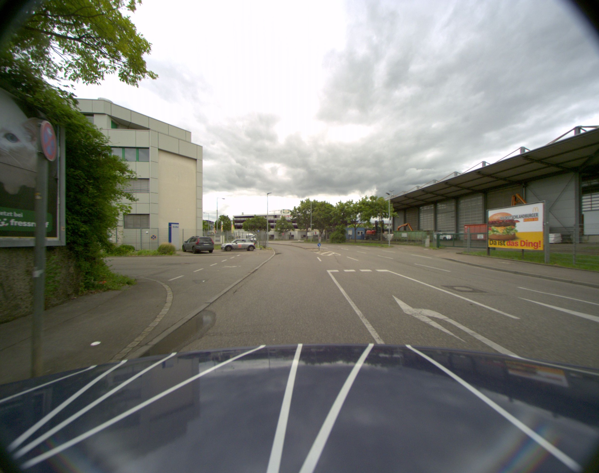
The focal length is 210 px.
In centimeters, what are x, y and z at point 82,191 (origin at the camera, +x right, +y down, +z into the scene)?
(-569, -125, 549)

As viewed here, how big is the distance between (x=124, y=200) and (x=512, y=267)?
15.9 m

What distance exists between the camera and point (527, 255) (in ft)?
43.6

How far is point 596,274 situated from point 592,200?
1711 inches

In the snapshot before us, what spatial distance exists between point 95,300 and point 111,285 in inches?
55.7

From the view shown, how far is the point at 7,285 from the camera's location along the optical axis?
3684mm

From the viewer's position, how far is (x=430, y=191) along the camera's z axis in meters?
38.3

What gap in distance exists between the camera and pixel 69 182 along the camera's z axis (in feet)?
17.8

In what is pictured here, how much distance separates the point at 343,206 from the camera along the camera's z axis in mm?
41011

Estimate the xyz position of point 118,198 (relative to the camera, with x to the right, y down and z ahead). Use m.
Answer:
(-4.88, -1.07, 5.64)

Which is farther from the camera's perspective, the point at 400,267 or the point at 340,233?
the point at 340,233

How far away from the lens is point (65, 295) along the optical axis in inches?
191

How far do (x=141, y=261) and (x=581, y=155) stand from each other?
133 ft

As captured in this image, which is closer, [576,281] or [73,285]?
[73,285]

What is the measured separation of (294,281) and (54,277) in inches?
248

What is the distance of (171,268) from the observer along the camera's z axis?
1172 cm

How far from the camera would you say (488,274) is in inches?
341

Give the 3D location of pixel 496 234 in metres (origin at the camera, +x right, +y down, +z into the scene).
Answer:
(13.19, -0.33, 14.15)

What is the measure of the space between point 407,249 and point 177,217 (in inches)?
1073

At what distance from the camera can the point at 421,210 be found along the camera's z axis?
47285 millimetres

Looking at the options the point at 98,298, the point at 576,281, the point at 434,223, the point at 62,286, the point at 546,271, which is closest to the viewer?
the point at 62,286

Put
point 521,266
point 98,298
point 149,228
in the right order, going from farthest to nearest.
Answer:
point 149,228 → point 521,266 → point 98,298

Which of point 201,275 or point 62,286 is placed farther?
point 201,275
